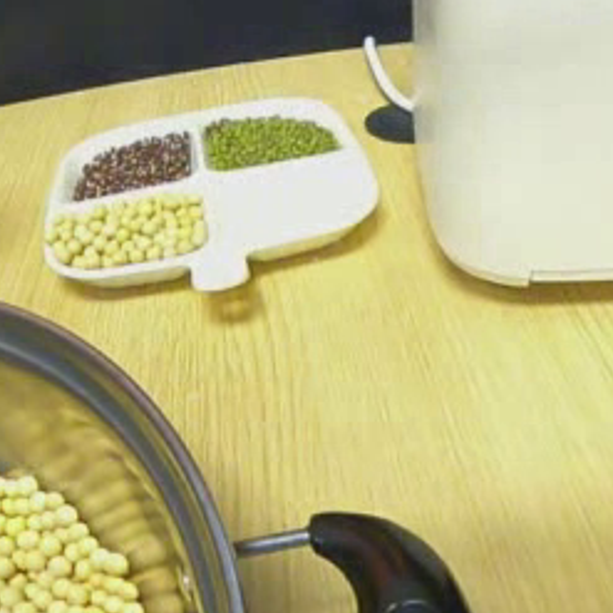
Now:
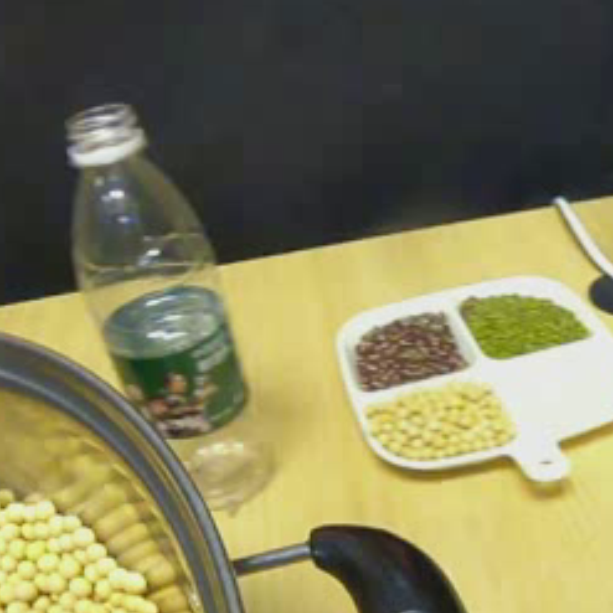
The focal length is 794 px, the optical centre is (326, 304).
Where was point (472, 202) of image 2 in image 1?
[278, 43]
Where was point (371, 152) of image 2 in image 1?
[171, 1]
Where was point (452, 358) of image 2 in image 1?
[176, 173]
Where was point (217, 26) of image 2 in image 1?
out of view
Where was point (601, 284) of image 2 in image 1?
[383, 112]
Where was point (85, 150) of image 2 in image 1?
out of view
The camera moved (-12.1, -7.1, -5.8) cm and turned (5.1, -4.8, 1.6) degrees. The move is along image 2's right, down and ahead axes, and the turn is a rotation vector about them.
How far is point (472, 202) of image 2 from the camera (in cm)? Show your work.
In image 1: (278, 43)
Lens distortion: too large to triangulate
Depth by eye ≈ 71.4 cm
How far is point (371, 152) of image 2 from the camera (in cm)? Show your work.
In image 1: (171, 1)
Lens distortion: too large to triangulate
Depth by eye ≈ 67.9 cm
